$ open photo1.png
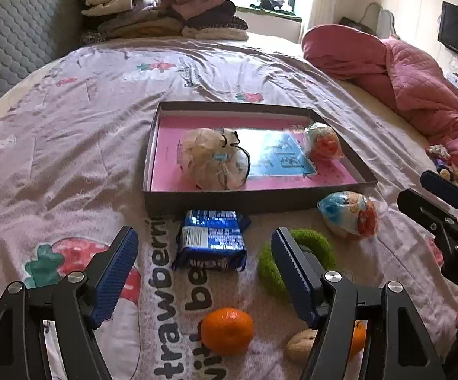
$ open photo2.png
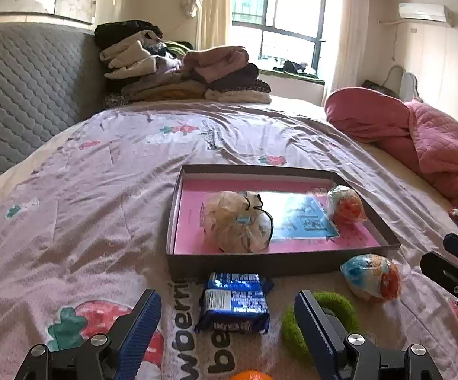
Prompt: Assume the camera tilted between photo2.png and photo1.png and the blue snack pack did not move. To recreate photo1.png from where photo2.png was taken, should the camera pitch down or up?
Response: Down.

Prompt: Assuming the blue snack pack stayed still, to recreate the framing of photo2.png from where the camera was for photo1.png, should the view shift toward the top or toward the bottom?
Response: Toward the top.

